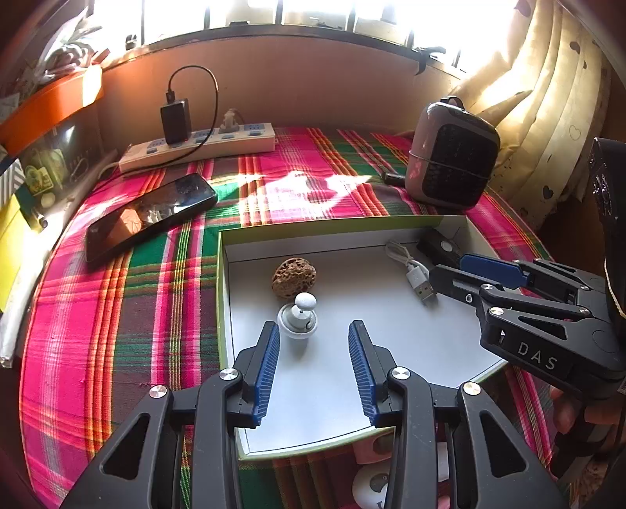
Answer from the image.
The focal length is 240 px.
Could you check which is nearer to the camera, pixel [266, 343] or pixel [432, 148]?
Pixel [266, 343] is closer.

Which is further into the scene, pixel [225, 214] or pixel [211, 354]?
Pixel [225, 214] is farther.

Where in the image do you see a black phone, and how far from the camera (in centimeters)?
[149, 215], 20 cm

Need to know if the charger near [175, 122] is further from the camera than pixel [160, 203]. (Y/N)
Y

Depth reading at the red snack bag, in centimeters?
I can't tell, because I don't see any red snack bag.

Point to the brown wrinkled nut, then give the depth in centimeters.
[294, 276], 15 cm

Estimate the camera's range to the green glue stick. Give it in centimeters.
I can't answer that: there isn't a green glue stick in the photo.

